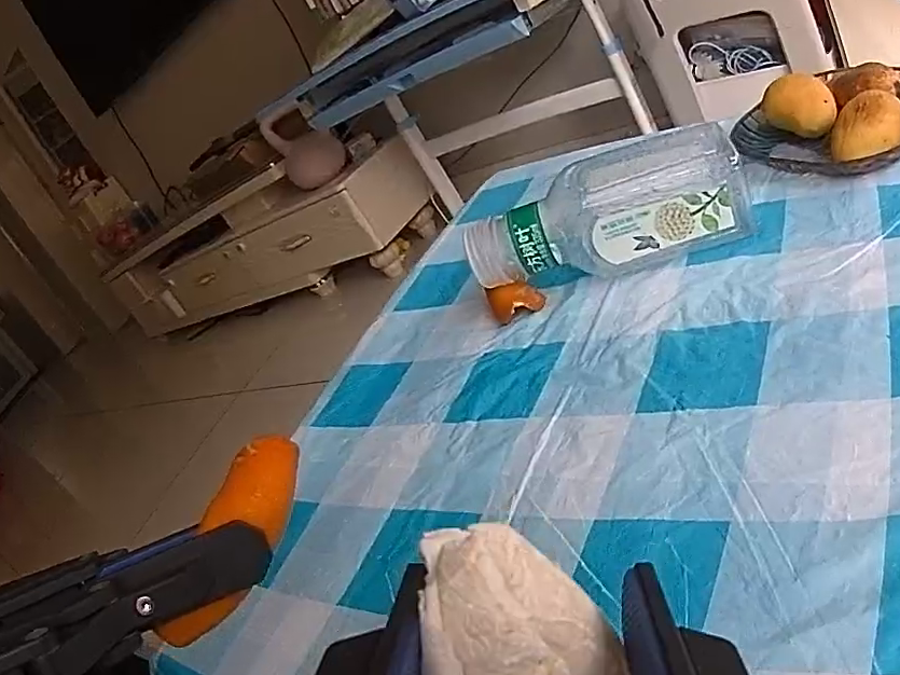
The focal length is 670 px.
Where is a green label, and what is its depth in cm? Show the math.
Location: (537, 252)
Opposite edges: (517, 207), (545, 270)
Apparent size = √((545 - 517)² + (270 - 207)²) = 69 px
Real size ≈ 3.9 cm
Distance from the camera = focal length · real size / apparent size = 670 · 3.9 / 69 = 37.9 cm
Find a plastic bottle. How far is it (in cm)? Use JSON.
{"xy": [633, 204], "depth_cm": 33.3}
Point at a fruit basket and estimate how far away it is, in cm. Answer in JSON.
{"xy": [758, 140], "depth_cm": 41.5}
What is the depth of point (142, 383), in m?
2.366
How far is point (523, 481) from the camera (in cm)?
28.9
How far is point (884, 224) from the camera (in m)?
0.299
